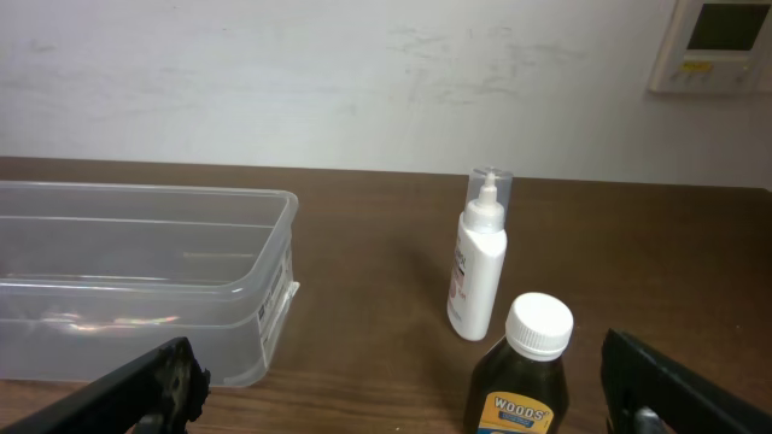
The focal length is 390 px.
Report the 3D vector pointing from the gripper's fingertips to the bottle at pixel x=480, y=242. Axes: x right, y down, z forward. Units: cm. (7.0, -1.5, 18.5)
